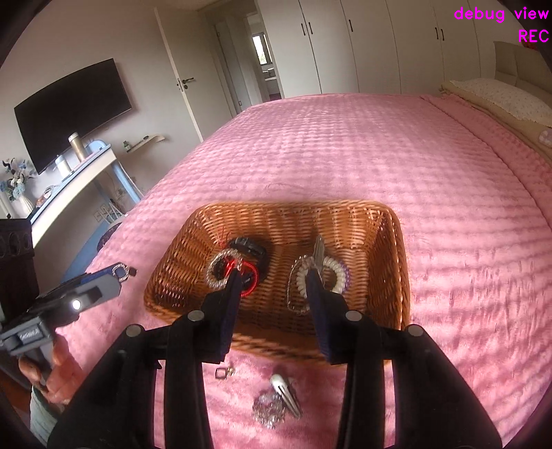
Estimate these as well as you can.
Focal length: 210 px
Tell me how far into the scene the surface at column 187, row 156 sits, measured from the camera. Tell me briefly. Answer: 76.5 cm from the camera.
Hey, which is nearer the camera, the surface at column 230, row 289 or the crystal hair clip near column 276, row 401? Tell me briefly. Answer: the surface at column 230, row 289
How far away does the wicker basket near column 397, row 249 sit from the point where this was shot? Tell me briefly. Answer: Close to 19.1 cm.
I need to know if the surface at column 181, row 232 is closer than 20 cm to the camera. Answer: no
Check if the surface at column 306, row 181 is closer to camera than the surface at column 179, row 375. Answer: no
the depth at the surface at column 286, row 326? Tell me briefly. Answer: 21.4 cm, roughly.
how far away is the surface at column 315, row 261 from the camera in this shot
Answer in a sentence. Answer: The camera is 23.0 cm from the surface at column 315, row 261.
